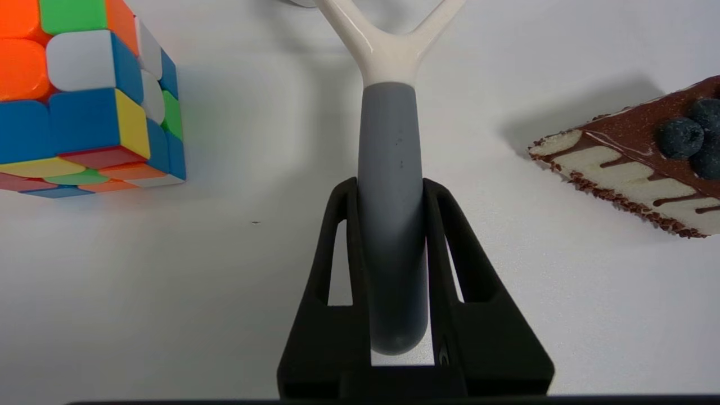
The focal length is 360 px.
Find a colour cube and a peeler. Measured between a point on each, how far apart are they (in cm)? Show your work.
Colour cube: at (84, 95), depth ≈ 10.6 cm
Peeler: at (391, 185), depth ≈ 11.5 cm
Gap in the image plane ≈ 9.5 cm
Depth gap = 11.5 - 10.6 = 0.9 cm
Total distance = √(gap in the image plane² + depth gap²) = √(9.5² + 0.9²) = 9.5 cm
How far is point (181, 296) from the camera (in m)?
0.156
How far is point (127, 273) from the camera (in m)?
0.154
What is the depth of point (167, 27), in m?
0.167
